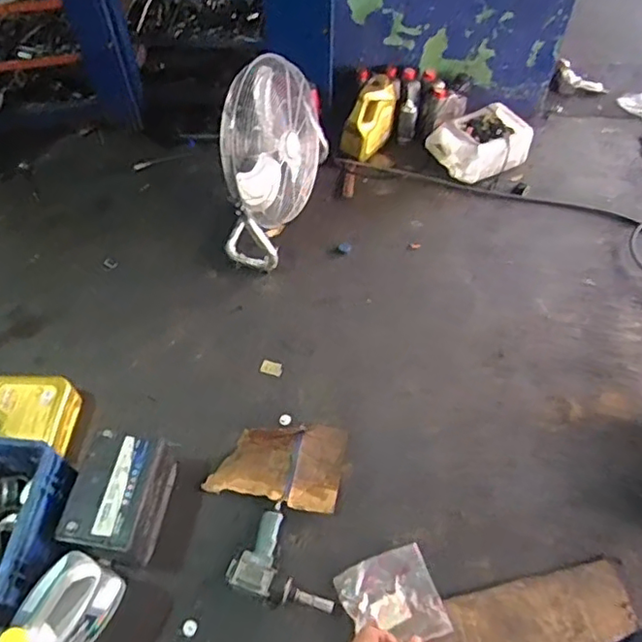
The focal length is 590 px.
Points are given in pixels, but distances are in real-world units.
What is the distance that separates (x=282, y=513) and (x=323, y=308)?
25.12 inches

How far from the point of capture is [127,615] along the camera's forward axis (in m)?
1.39

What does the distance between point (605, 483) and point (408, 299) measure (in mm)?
766

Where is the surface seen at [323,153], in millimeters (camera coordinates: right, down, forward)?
(9, -631, 2170)

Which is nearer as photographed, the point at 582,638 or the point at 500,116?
the point at 582,638

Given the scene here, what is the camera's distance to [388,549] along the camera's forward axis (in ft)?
4.94

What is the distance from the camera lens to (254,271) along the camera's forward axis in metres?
1.95

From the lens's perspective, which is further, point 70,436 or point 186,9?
point 186,9

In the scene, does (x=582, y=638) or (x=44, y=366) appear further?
(x=44, y=366)

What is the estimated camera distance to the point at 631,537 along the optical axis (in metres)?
1.54

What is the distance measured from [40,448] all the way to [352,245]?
1.15 m

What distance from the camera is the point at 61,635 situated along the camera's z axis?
1196 millimetres

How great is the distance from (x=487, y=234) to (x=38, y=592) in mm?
1692

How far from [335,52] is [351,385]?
1293 mm

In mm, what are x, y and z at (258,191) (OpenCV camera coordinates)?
(-198, -415, 1851)

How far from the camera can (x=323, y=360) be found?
5.849ft

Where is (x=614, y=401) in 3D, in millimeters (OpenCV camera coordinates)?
(849, 229, 1729)

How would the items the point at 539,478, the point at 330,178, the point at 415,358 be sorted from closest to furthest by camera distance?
the point at 539,478 → the point at 415,358 → the point at 330,178

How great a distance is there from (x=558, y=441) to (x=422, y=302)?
58.5 centimetres

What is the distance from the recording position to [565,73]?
2546 mm

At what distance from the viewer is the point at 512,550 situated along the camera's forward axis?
1.51m

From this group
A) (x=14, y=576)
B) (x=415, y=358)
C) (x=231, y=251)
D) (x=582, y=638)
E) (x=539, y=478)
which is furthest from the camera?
(x=231, y=251)

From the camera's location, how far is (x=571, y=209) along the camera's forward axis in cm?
218.7
